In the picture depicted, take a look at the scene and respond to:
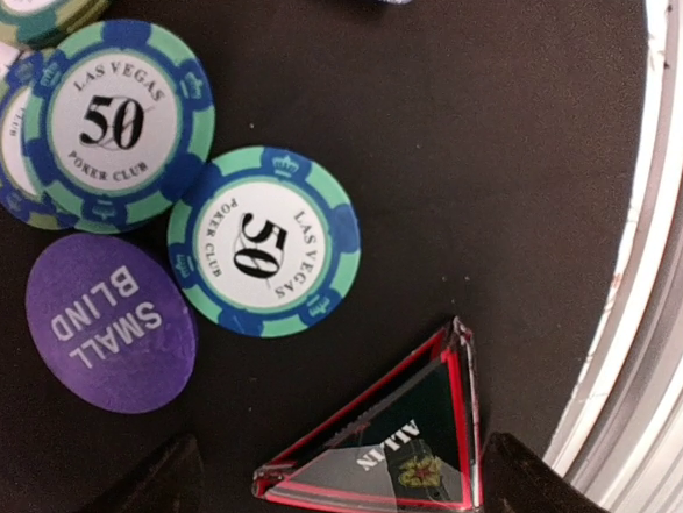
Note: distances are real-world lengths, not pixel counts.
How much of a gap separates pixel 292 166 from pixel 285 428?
6.3cm

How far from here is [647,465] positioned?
0.113 metres

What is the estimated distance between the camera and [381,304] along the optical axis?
85 mm

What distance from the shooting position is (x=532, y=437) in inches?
3.94

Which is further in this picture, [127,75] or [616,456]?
[616,456]

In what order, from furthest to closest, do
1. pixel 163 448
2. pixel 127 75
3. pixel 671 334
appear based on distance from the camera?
pixel 671 334, pixel 163 448, pixel 127 75

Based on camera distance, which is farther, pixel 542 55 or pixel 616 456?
pixel 616 456

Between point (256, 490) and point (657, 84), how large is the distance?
0.174 metres

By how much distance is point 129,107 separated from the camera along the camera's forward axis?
0.063 m

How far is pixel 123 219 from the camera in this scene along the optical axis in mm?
69

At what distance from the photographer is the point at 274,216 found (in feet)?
0.249

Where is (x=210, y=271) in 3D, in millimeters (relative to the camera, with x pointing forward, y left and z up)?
(78, 27, -3)

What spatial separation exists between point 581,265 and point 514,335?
0.024 m

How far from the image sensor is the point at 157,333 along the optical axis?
0.263 ft

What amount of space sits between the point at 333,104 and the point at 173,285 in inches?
1.93

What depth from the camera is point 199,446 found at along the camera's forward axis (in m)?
0.091

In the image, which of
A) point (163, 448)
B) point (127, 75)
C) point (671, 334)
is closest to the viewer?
point (127, 75)

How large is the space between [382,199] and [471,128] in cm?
2.4

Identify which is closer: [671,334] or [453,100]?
[453,100]

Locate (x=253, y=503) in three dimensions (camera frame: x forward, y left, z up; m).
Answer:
(0.097, 0.025, -0.071)

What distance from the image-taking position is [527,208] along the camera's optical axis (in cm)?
8.2

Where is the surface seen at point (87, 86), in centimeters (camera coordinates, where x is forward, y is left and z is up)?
(5.9, 4.7, 3.2)

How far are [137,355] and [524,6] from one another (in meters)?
0.118
